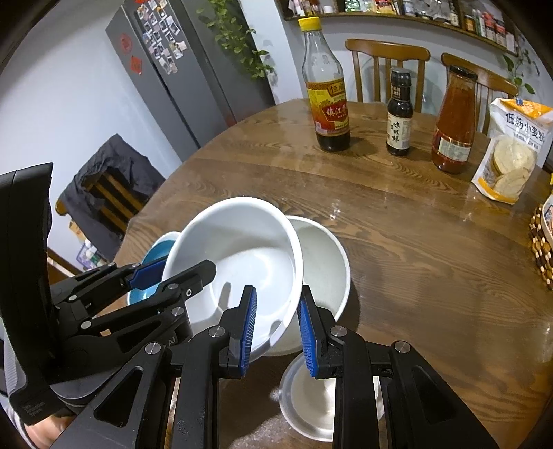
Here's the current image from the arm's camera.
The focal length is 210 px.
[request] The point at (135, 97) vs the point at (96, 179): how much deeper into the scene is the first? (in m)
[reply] That's about 0.510 meters.
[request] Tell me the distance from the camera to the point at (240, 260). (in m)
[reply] It's roughly 0.179 meters from the lens.
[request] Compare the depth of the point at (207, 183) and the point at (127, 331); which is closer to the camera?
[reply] The point at (127, 331).
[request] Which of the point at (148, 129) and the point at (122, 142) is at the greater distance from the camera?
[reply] The point at (148, 129) is further away.
